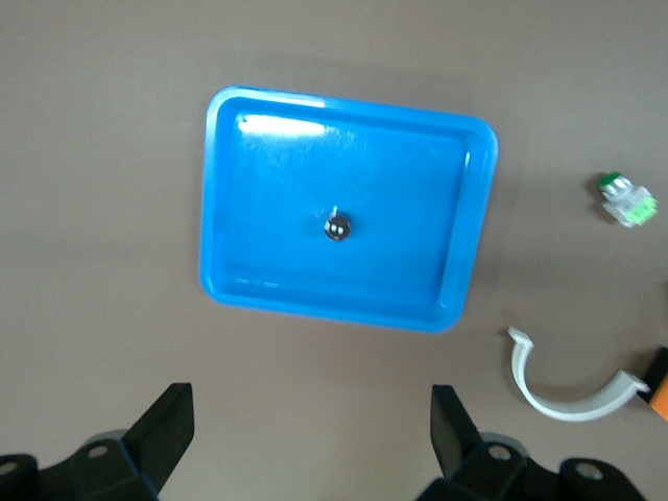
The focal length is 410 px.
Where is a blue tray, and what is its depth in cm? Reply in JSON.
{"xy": [404, 172], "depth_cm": 49.3}
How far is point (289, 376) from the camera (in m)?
0.572
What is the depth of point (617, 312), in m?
0.532
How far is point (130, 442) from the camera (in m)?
0.115
